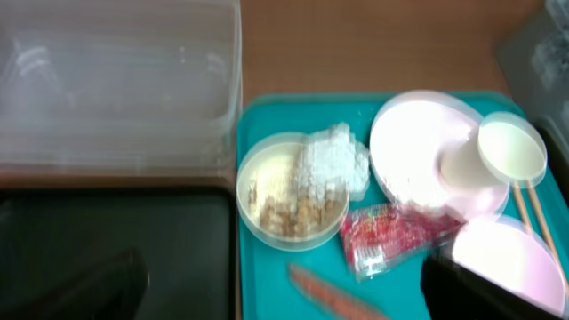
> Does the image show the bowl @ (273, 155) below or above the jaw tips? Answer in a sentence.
The bowl @ (273, 155) appears above the jaw tips in the image.
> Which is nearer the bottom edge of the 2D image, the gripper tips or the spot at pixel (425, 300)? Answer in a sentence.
The spot at pixel (425, 300) is nearer the bottom of the 2D image than the gripper tips.
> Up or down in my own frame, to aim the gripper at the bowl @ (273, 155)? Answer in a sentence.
Move down.
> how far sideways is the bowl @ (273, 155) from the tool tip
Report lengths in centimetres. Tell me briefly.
Looks like 1.5 cm to the left.
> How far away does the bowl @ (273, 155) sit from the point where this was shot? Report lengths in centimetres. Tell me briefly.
34.5 cm.
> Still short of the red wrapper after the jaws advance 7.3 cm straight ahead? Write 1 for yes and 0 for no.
1
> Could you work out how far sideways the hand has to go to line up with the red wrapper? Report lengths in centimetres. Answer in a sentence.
It comes to 11.2 cm to the right.
